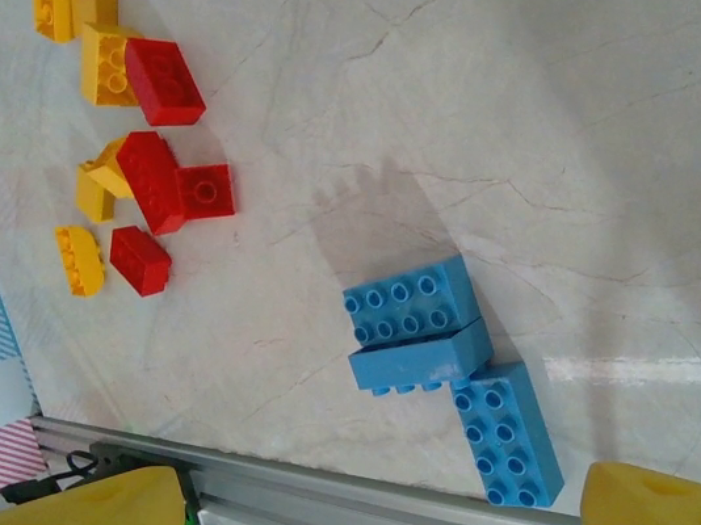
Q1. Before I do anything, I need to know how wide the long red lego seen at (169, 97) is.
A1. 0.036 m.

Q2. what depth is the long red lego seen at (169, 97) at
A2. 0.306 m.

